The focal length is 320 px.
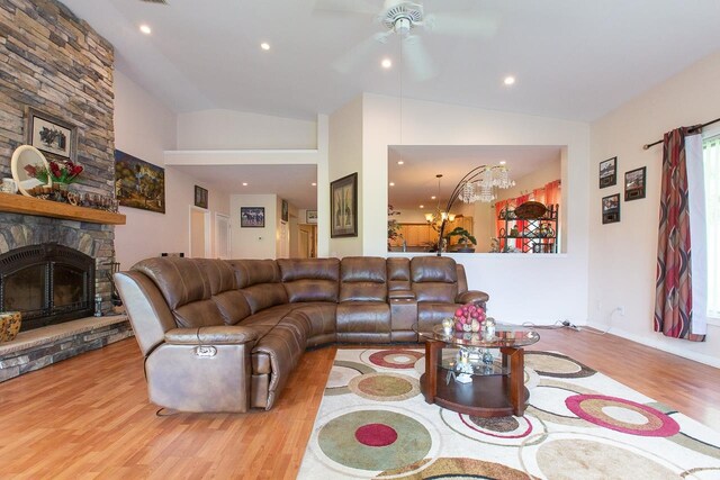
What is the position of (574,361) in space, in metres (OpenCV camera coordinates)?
(2.09, 1.19, 3.11)

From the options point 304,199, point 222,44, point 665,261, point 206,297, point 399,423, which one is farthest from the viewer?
point 304,199

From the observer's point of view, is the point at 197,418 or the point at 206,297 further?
the point at 206,297

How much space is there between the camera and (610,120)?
424 centimetres

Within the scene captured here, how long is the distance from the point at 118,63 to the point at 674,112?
697cm

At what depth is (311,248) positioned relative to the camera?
40.4 feet

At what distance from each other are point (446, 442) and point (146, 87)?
250 inches

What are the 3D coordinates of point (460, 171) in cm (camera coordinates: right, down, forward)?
(204, -139, 643)

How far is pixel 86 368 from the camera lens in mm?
2926

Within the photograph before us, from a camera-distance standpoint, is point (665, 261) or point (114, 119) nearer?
point (665, 261)

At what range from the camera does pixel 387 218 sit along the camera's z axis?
192 inches

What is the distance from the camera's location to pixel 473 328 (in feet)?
7.66

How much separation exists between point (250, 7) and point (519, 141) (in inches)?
152

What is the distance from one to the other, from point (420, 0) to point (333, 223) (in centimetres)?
351

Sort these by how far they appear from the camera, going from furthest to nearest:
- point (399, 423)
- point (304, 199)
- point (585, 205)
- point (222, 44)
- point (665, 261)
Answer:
point (304, 199) → point (585, 205) → point (222, 44) → point (665, 261) → point (399, 423)

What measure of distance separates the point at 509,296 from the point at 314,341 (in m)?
3.05

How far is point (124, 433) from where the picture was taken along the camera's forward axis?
6.16ft

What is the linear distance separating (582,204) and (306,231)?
9092mm

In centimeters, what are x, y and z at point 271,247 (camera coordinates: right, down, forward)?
(-237, 21, 852)

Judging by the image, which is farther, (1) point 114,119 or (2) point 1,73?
(1) point 114,119

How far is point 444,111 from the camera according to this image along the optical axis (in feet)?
15.6

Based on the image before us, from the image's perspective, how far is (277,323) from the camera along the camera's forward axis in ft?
9.18

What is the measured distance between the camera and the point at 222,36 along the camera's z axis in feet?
12.3
